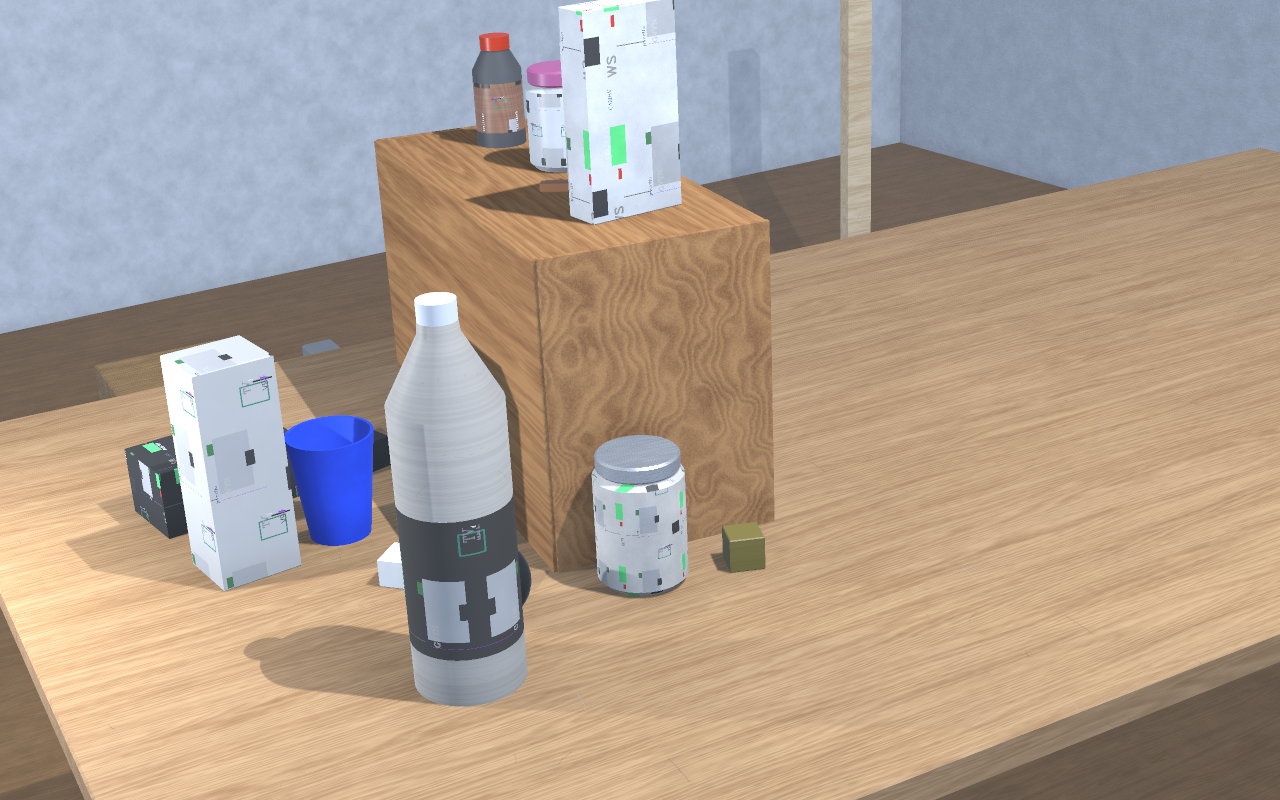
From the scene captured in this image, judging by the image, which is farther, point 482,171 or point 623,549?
point 482,171

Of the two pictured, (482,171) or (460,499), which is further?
(482,171)

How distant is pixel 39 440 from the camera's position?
5.986ft

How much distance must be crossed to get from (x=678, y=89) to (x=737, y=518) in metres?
4.286

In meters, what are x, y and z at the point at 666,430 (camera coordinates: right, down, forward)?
(0.023, 0.026, 1.491)

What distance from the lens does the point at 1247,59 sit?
487.4 cm

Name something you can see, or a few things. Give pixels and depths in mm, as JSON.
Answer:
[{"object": "bottle", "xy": [455, 515], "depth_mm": 1242}, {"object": "box", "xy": [232, 460], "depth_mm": 1459}]

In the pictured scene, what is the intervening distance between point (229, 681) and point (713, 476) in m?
0.452

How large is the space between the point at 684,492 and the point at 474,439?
269 mm

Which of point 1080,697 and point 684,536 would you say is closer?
point 1080,697

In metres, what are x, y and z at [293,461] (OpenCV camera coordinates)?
(-0.309, 0.055, 1.535)

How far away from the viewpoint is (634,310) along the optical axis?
4.720 feet

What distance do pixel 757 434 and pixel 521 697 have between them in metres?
0.353

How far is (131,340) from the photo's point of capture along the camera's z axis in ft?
15.233

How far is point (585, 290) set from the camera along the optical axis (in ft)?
4.640

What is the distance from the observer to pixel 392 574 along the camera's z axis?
1477mm

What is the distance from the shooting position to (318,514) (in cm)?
154.9

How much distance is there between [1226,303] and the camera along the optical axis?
205.1 centimetres
